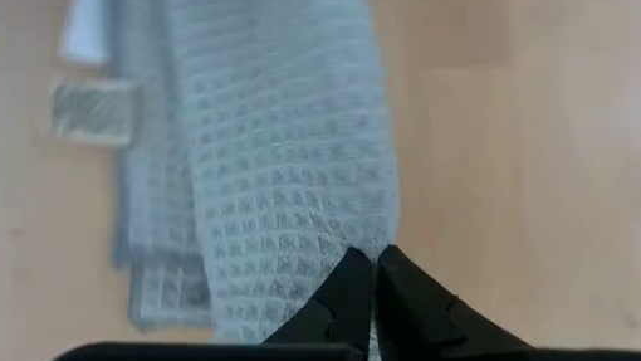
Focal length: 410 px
What depth would a depth sensor at the camera report for pixel (500, 261) in cm?
Answer:
16.9 centimeters
Camera distance of pixel (55, 219) in cm?
Answer:
17.0 centimeters
Distance of pixel (86, 64) relative to pixel (630, 144) in cm?
Answer:
23.4 centimeters
please estimate depth for pixel (458, 142)
Give it in cm.
Answer:
17.2 centimeters
What's the depth of pixel (485, 230) in this frame in cm?
Answer:
16.9 centimeters
Range to pixel (86, 64) in cm?
Answer:
17.3 centimeters
What's the distance from my viewpoint to pixel (630, 144) in cm?
Answer:
17.1 centimeters
How far is pixel (116, 317) from where the picture was taken in cm?
Answer:
16.8 centimeters
